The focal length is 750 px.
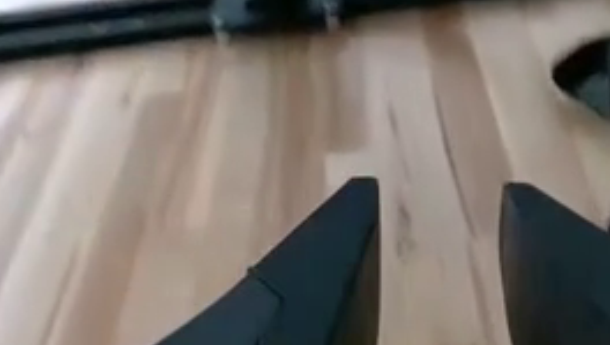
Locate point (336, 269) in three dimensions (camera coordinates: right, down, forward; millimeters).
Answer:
(3, 10, 78)

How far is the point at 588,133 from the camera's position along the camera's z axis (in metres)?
0.54

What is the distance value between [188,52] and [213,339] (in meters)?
0.68

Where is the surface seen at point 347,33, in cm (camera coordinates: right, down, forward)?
(4.1, -13.2, 70.0)

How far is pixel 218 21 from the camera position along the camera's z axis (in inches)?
28.35

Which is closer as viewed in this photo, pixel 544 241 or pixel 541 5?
pixel 544 241

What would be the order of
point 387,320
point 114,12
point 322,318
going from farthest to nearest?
point 114,12 → point 387,320 → point 322,318

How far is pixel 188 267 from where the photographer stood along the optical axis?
0.52 metres

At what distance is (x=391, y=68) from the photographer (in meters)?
0.65

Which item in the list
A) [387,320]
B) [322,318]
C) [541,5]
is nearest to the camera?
[322,318]

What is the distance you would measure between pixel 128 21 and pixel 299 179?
31.4 cm

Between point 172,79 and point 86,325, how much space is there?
0.27 meters

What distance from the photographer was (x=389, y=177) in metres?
0.54

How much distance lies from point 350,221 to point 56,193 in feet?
1.79

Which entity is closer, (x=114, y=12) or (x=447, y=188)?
(x=447, y=188)

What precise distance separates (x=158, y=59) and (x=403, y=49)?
23.6 centimetres

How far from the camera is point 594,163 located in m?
0.51

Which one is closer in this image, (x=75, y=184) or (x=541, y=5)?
(x=75, y=184)

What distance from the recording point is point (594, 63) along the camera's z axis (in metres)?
0.58

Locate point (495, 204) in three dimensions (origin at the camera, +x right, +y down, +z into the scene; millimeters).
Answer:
(130, 22, 504)

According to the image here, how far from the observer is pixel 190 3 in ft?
2.54

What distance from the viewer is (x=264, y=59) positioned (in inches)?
27.31
